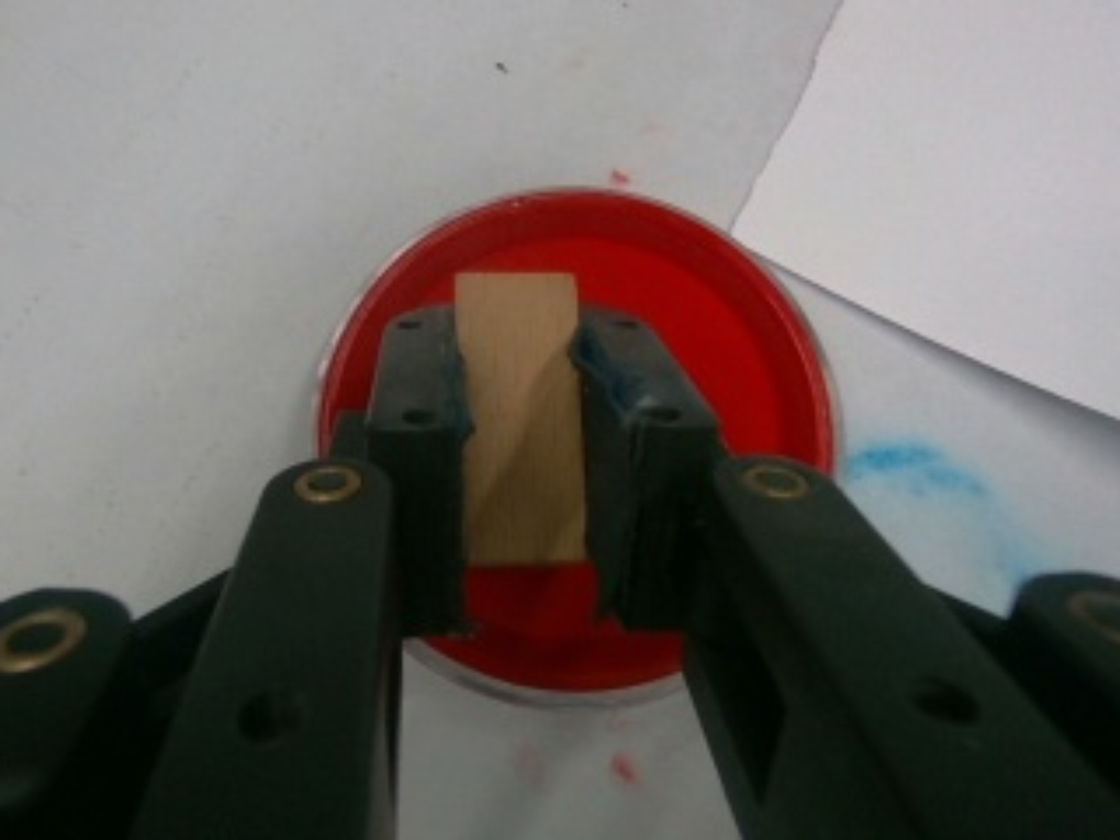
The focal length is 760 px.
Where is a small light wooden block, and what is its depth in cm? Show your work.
Position in the image: (516, 306)
Edges: (515, 276), (526, 562)
Span in pixels = √((526 - 515)² + (562 - 276)²) = 286 px
True span ≈ 3.8 cm
Distance = focal length × true span / span in pixels = 760 × 3.8 / 286 = 10.1 cm
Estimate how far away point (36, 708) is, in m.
0.053
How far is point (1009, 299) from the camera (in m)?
0.126
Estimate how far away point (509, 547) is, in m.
0.099
